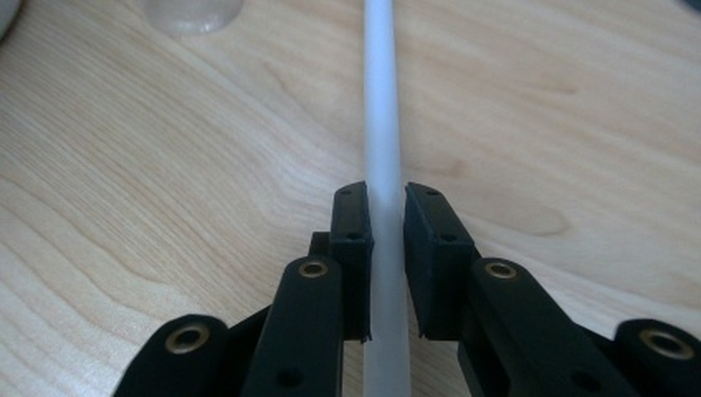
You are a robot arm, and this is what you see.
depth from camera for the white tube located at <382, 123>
125 mm
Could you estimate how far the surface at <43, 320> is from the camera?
116 mm
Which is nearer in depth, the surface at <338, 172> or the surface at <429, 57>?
the surface at <338, 172>
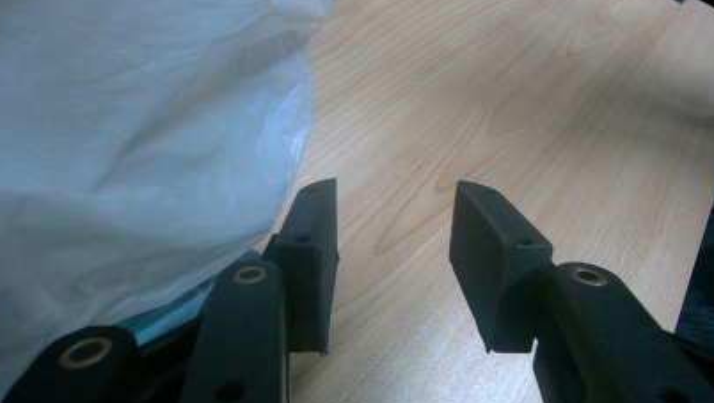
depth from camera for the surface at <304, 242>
78 mm
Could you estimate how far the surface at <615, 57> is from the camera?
302 mm
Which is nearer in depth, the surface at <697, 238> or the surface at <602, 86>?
the surface at <697, 238>
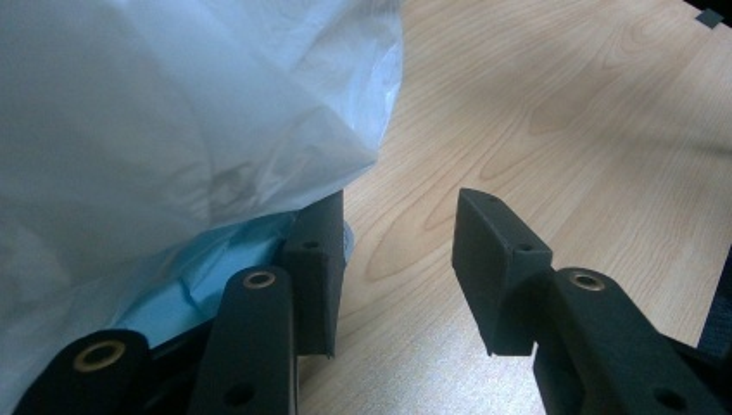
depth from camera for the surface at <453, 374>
145 mm
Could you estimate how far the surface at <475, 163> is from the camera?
209 mm
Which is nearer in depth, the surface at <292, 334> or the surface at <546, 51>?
the surface at <292, 334>
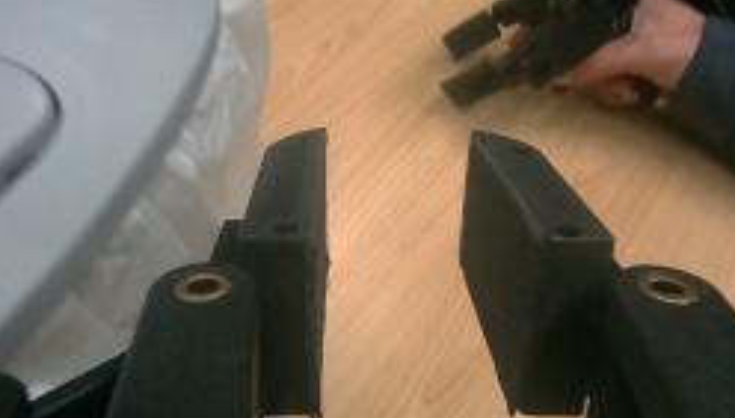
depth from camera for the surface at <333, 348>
339 mm
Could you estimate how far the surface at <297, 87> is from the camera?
471 mm
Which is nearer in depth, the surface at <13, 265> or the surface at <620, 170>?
the surface at <13, 265>
